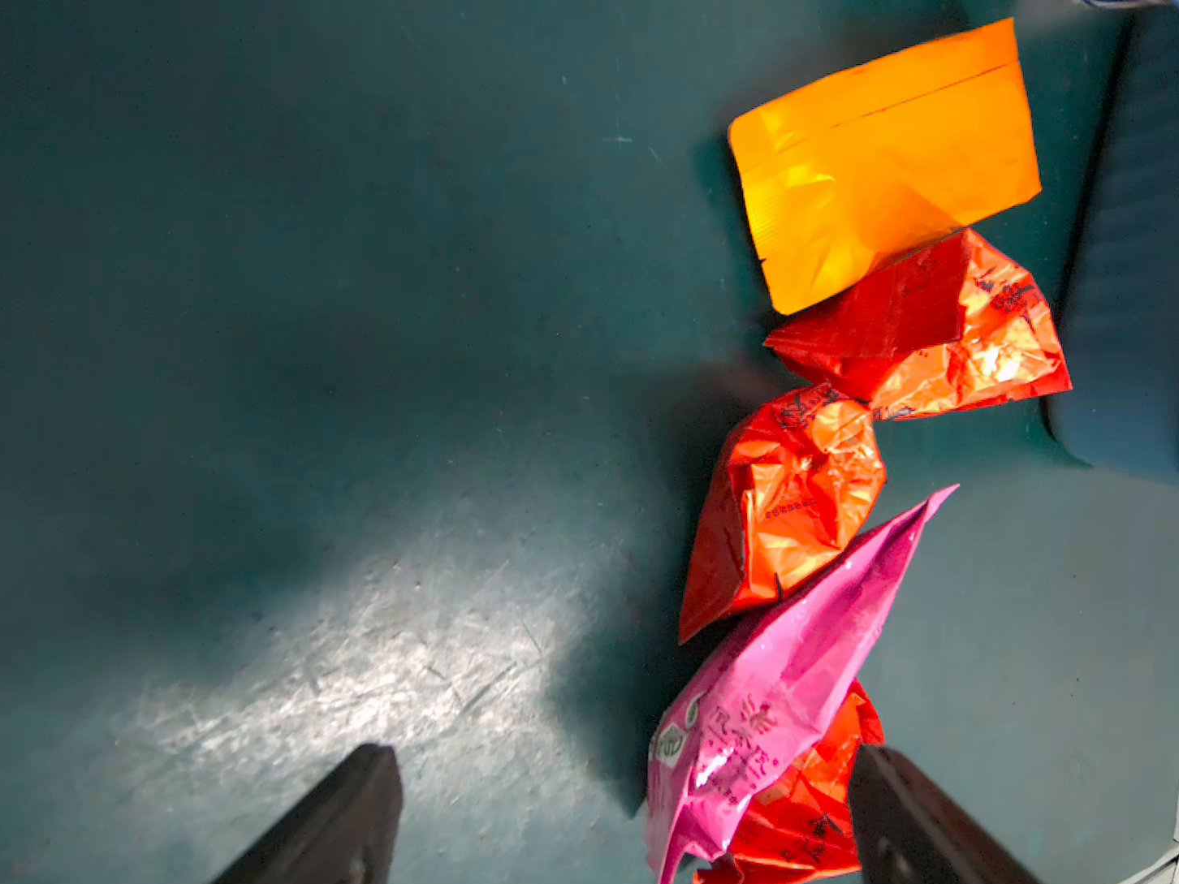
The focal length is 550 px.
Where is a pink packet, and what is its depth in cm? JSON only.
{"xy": [762, 698], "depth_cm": 15.1}
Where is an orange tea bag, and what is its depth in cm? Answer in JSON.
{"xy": [891, 153], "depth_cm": 16.7}
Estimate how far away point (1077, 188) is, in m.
0.258
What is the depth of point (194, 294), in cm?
10.8
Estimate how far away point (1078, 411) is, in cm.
24.6
